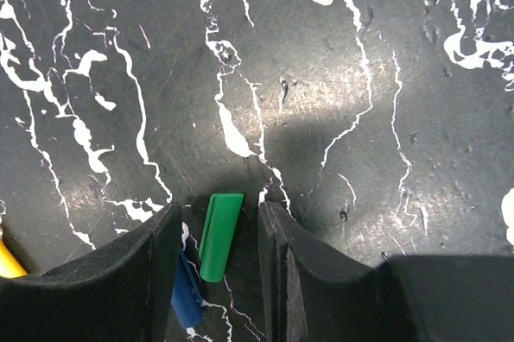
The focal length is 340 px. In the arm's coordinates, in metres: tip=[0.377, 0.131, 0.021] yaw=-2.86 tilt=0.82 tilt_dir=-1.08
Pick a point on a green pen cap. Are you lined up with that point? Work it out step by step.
Green pen cap: pixel (225, 205)
Spot straight below the gripper: (219, 208)
Error right in the image ≈ 0.002 m
Error up in the image ≈ 0.001 m
Image right, in the arm's axes = (cos(yaw), sin(yaw)) = (cos(-2.86), sin(-2.86)) = (-0.961, -0.278)
Image up, in the arm's axes = (-sin(yaw), cos(yaw)) = (0.278, -0.961)
Move = error right · image right + error up · image up = 0.002 · (-0.961, -0.278) + 0.001 · (0.278, -0.961) = (-0.002, -0.002) m
Goal = tip + move = (0.377, 0.131) + (-0.002, -0.002) = (0.375, 0.129) m
Length of the move = √((-0.002)² + (-0.002)²) = 0.003 m
Lined up (within 0.02 m)? 0.003 < 0.02, so yes
